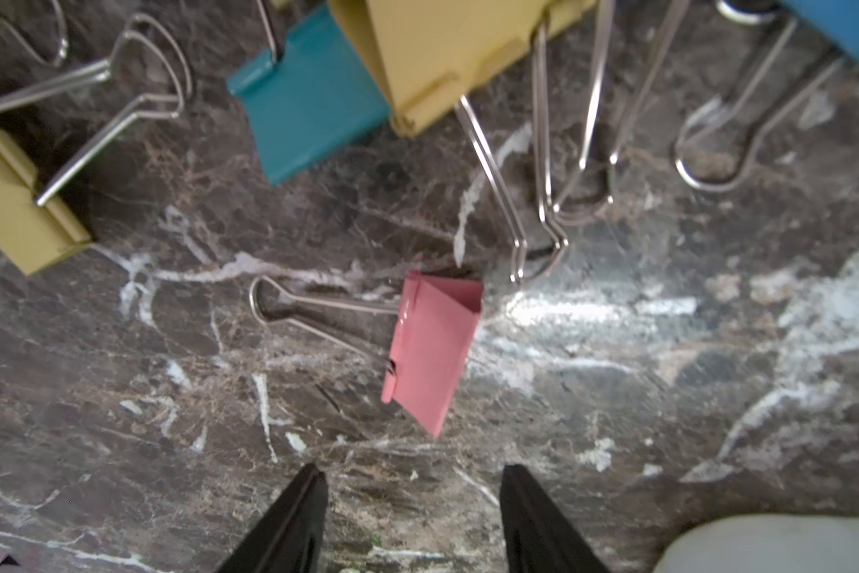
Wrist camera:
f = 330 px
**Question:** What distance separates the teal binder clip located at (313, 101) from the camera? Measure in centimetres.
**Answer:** 7.6 cm

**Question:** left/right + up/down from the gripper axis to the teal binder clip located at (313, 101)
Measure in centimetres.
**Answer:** 2.3 cm to the left / 9.1 cm up

